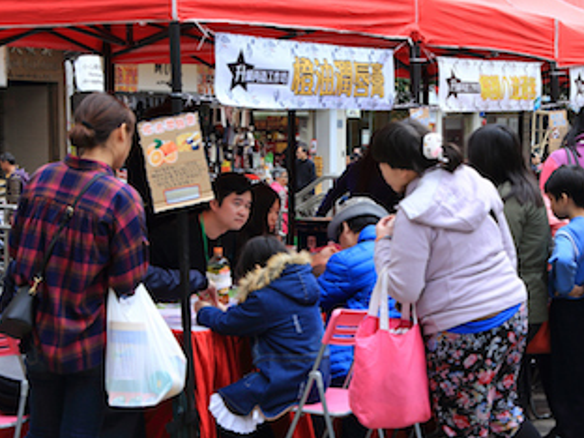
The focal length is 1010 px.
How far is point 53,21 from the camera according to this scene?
15.3 ft

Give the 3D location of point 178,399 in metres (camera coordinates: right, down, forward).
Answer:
(-0.51, 0.81, 4.58)

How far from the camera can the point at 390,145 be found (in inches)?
154

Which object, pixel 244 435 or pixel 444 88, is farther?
pixel 444 88

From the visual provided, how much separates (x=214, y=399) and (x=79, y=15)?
184cm

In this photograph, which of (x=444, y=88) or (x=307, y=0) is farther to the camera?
(x=444, y=88)

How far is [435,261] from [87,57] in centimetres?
497

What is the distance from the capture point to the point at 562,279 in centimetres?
508

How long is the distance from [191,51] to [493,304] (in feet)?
15.0

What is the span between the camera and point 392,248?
151 inches

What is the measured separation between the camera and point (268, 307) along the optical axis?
4.51 m

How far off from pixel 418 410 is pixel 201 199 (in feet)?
4.45

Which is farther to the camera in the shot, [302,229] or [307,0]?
[302,229]

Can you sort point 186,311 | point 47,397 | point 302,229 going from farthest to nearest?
point 302,229 → point 186,311 → point 47,397

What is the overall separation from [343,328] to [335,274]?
518 mm

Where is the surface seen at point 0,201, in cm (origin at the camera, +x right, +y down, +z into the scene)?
(-432, -26, 1531)

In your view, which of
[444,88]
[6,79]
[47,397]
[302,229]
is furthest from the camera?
[6,79]

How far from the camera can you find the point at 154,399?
3.89 meters

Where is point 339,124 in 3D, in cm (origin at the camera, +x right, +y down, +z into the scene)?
(135, -265, 2849)

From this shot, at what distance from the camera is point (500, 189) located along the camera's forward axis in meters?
5.17

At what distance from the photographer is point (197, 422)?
460cm

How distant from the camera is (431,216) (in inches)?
148

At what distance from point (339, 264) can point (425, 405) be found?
140cm
